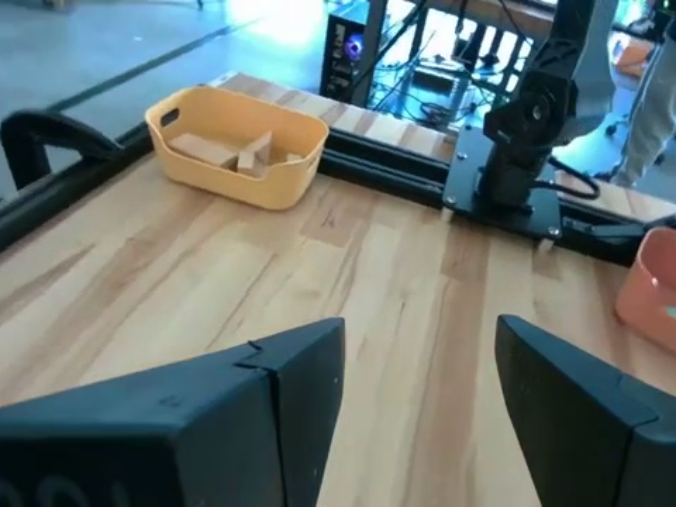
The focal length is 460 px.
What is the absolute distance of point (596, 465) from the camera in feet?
0.20

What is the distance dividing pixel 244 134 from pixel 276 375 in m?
0.45

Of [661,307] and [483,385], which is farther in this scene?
[661,307]

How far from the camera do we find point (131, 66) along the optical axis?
2525mm

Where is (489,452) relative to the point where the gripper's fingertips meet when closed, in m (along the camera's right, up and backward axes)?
(0.077, -0.107, -0.174)

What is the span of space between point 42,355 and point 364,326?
0.21 m

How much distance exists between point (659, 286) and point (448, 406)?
0.27m

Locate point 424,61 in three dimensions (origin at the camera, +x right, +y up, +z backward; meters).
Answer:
(0.500, 1.104, -2.589)

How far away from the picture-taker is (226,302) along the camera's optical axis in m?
0.35

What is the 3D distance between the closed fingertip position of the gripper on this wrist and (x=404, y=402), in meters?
0.21

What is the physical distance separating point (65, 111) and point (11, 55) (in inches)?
26.40

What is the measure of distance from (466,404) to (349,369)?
0.08 meters

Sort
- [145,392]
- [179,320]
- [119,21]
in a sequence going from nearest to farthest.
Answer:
[145,392] → [179,320] → [119,21]

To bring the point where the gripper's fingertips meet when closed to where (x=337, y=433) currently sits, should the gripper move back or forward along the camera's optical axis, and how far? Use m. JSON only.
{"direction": "forward", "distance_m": 0.174}

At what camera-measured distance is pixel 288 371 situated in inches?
2.77

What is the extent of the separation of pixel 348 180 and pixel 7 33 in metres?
2.96

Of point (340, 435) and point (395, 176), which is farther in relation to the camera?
point (395, 176)

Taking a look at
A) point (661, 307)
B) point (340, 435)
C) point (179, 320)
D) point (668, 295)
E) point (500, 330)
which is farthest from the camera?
point (668, 295)

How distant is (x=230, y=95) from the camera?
0.48m

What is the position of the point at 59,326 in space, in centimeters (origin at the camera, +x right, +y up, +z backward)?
(-18.2, -4.8, -31.4)

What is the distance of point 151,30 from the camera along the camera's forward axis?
2955 millimetres

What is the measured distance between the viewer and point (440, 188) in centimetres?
48.4

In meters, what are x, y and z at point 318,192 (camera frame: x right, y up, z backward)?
(-0.018, 0.063, -0.474)

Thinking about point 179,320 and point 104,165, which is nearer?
point 179,320

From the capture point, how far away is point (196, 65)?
2.63 m

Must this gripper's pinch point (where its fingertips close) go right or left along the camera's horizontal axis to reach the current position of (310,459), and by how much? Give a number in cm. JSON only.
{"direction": "left", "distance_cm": 2.4}

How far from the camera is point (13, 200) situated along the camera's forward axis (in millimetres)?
377
